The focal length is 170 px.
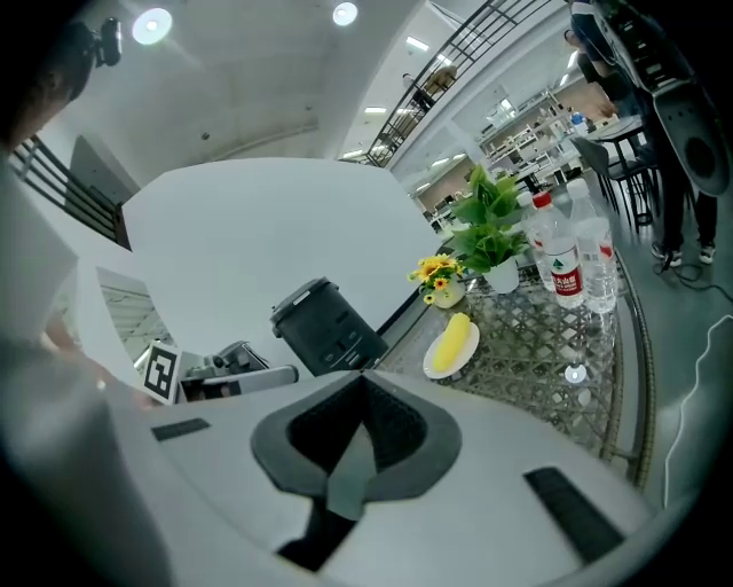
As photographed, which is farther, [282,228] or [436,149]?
[436,149]

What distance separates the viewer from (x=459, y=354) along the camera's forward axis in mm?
354

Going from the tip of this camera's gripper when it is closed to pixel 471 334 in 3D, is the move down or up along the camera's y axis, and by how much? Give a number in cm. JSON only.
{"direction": "down", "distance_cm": 5.1}

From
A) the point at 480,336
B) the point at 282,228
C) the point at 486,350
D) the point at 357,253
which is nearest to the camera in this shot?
the point at 486,350

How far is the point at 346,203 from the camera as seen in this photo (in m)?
2.32

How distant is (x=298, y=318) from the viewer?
115.8cm

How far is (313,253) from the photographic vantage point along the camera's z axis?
1983 mm

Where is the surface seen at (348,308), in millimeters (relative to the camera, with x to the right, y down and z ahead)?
(-128, 144, 1332)

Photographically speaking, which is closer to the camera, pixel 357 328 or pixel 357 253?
pixel 357 328

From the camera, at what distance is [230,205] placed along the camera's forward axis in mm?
1651

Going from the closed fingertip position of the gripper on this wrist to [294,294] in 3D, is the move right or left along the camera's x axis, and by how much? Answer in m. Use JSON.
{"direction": "left", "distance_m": 0.521}

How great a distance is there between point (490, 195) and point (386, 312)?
1997 mm

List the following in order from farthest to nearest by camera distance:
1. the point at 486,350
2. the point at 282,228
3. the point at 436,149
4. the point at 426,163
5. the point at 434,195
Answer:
the point at 434,195 → the point at 426,163 → the point at 436,149 → the point at 282,228 → the point at 486,350

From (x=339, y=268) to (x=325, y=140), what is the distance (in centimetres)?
519.1

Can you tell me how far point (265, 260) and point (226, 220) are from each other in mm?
711

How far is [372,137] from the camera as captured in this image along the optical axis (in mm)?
4491

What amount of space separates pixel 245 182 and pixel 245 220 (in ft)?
1.96

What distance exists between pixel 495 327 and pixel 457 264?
240 millimetres

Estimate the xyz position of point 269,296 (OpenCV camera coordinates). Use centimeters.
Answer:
(-101.5, 6.3, 170.8)

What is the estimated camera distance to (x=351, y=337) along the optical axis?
50.24 inches

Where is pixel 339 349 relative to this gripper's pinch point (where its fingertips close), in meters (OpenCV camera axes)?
(-0.181, 0.377, 1.121)

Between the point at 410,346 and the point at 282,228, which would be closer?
the point at 410,346

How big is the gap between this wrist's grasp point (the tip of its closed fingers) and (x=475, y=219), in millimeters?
405

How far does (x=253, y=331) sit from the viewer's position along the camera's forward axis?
5.248ft

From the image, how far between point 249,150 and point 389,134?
4.12m

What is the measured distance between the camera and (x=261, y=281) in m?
1.69

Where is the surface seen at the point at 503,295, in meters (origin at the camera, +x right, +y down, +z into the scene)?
(0.402, 0.014, 0.428)
